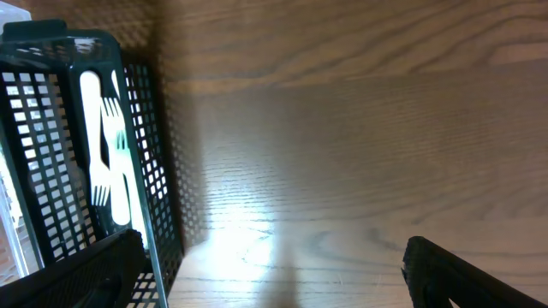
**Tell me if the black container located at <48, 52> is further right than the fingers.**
No

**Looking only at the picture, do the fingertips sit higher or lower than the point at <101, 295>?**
Higher

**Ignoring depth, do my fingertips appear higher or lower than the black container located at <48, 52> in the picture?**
Lower

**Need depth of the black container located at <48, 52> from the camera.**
25.9 centimetres

